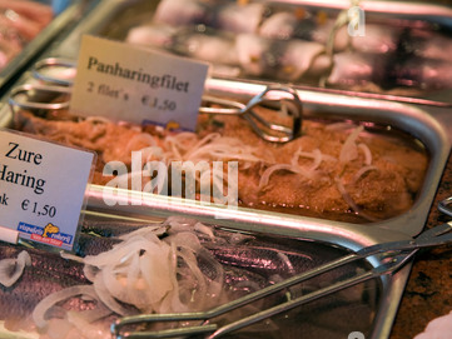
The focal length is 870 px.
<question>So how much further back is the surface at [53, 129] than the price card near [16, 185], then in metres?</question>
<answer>0.109 m</answer>
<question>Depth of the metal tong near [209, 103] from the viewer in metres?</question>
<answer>0.686 m</answer>
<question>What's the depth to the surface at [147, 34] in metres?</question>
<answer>0.761 m</answer>
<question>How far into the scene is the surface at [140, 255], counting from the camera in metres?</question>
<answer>0.525 m</answer>
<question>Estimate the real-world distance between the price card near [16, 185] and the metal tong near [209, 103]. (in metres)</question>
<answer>0.204 m</answer>
